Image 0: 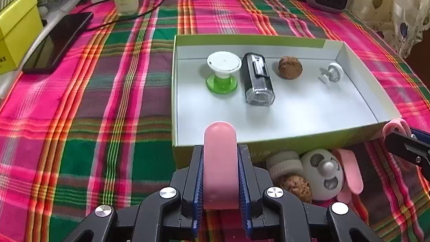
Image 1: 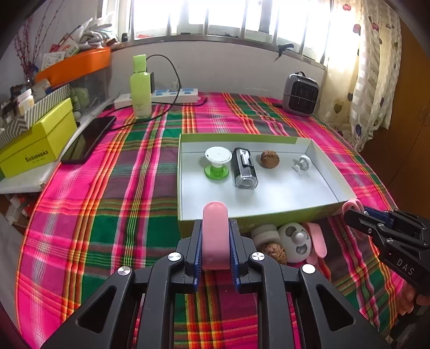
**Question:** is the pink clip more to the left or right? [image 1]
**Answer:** right

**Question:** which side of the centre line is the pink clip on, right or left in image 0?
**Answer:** right

